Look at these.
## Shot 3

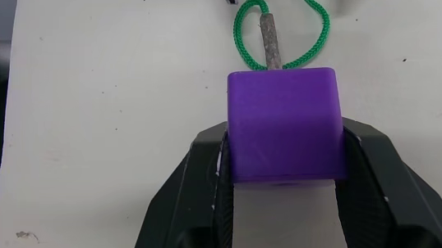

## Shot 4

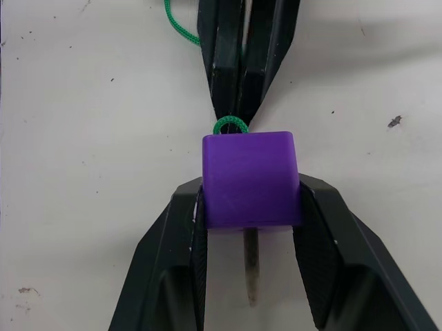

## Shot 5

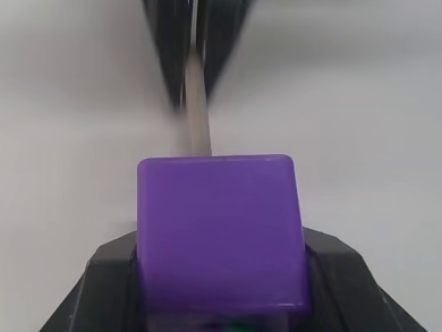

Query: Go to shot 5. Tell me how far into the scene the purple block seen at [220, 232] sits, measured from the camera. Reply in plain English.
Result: Depth: 76 millimeters.
